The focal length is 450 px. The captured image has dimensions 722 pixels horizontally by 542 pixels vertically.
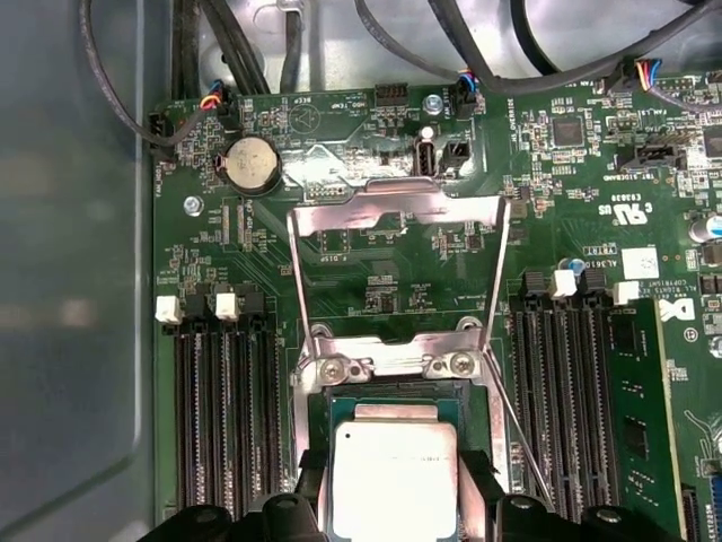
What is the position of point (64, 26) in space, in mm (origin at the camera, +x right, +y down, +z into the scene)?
(-86, -74, 130)

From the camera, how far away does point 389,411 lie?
0.151 meters

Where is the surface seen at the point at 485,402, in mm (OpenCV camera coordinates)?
(46, 45, 161)

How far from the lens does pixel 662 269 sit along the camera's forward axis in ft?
0.547

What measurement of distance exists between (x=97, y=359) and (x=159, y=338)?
0.095 feet

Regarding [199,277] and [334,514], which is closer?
[334,514]

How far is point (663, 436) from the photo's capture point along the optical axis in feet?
0.431

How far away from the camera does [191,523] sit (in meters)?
0.095

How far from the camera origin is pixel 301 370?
0.533 ft

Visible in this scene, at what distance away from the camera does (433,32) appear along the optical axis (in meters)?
0.192

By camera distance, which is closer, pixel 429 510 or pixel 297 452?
pixel 429 510

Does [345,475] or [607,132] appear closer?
[345,475]

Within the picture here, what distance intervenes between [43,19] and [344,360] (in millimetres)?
134

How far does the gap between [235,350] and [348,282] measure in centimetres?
4.8

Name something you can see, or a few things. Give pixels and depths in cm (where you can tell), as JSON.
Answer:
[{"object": "cpu cover", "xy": [395, 207]}, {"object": "thin locking lever", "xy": [530, 459], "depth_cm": 15.8}]

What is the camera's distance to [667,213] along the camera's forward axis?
6.64 inches

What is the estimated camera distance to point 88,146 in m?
0.139

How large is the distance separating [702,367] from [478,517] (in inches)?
4.40
